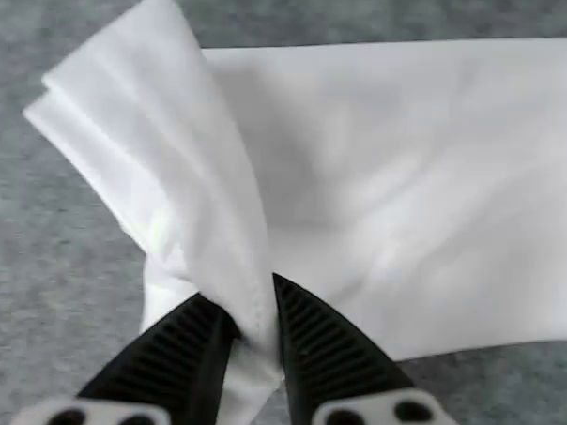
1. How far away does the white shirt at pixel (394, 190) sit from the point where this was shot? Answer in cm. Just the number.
16.2
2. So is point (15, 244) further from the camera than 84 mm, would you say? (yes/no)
Yes
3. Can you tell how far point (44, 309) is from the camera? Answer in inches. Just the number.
7.2
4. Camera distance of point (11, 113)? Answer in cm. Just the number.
15.7
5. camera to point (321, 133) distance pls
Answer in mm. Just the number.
153
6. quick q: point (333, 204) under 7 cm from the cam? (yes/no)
No
